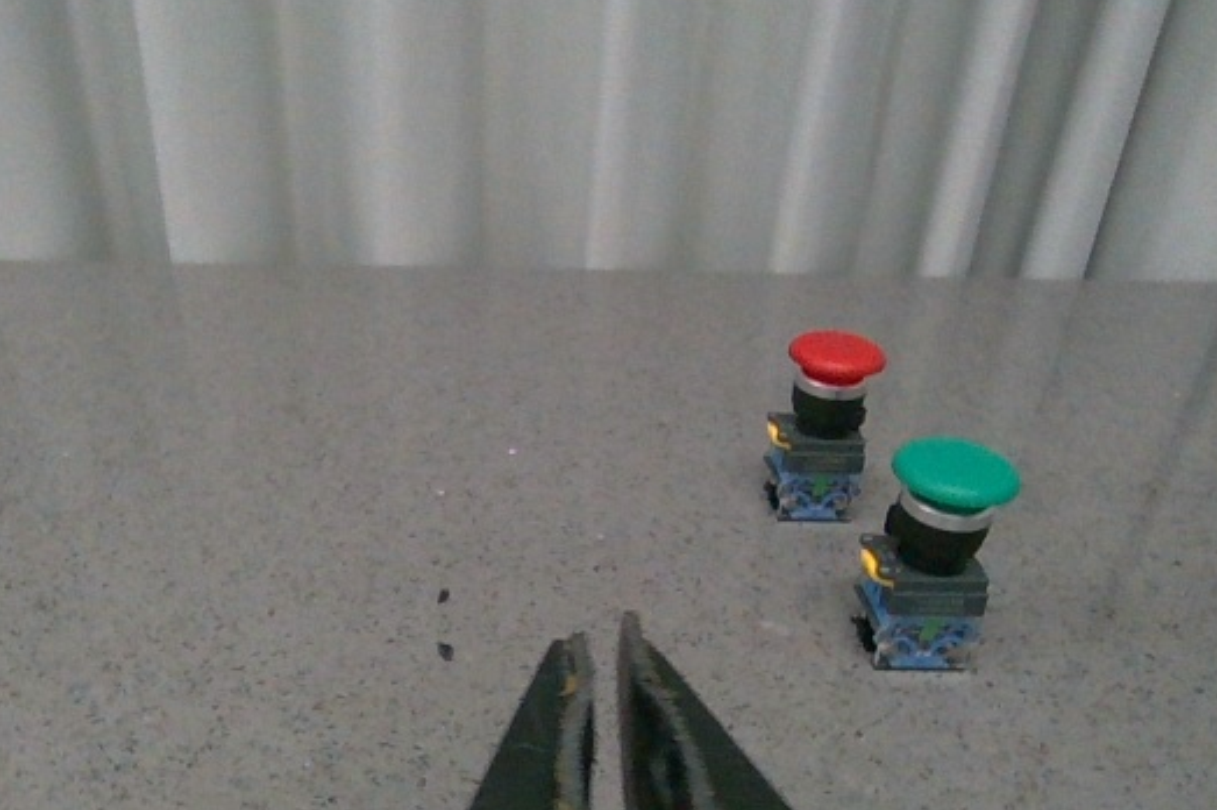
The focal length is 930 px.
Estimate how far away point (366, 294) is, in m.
0.654
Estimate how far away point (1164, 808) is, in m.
0.271
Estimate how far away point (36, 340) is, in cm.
57.8
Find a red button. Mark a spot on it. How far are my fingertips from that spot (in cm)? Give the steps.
Where the fingertips would meet: at (580, 656), depth ~ 10.2 cm
Red button: at (838, 359), depth ~ 36.6 cm
Ahead = object depth - fingertip depth = 36.6 - 10.2 = 26.4 cm
Right of the fingertips ~ 12.5 cm
Down from the fingertips ~ -6.1 cm
Distance = sqrt(ahead**2 + right**2 + down**2) = sqrt(26.4**2 + 12.5**2 + (-6.1)**2) = 29.8 cm
